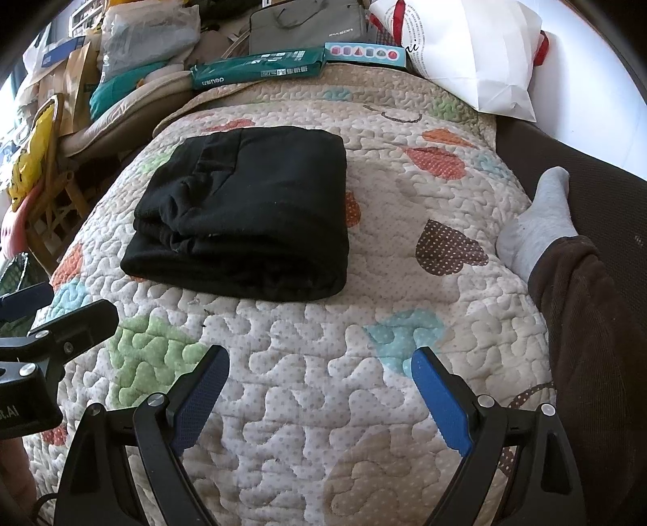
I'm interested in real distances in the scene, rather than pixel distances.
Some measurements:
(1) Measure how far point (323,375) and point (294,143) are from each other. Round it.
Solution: 0.19 m
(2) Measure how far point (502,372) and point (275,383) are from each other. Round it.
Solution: 0.15 m
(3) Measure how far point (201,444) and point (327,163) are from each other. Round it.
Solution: 0.21 m
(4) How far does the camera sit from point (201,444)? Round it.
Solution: 0.11 m
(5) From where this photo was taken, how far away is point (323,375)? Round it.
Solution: 0.14 m
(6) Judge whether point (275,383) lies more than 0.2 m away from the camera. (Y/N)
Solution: N
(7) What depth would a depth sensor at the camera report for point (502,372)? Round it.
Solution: 0.13 m
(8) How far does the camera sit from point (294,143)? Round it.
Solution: 0.20 m
